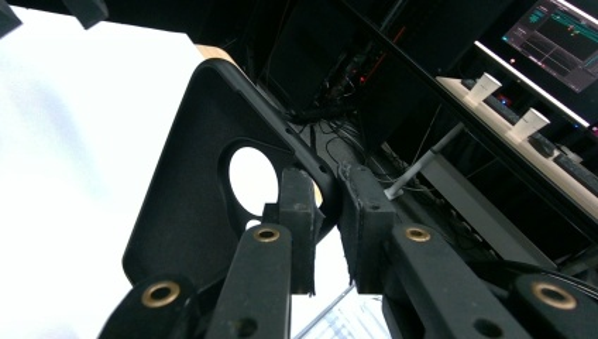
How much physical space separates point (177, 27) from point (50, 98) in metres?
1.24

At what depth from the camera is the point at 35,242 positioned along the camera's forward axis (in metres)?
0.26

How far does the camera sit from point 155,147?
0.39 m

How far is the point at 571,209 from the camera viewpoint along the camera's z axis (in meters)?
0.82

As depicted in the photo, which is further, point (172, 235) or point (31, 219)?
point (31, 219)

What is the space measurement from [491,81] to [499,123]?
0.16 meters

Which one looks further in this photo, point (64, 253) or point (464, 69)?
point (464, 69)

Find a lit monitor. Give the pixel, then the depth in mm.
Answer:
(557, 43), 1189 mm

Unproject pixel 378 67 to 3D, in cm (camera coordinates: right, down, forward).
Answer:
(51.8, -65.7, 197.9)

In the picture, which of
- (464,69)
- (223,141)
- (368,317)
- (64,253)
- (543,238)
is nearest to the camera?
(223,141)

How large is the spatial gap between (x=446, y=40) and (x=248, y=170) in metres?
1.42

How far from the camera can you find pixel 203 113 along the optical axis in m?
0.11

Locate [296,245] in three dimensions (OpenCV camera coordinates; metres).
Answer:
(0.000, 0.019, 0.075)

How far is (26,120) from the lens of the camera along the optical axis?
324 mm

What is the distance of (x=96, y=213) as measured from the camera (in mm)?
295

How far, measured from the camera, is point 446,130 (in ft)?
5.46

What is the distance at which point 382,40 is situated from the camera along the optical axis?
1.05 meters

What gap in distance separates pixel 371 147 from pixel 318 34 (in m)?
0.69
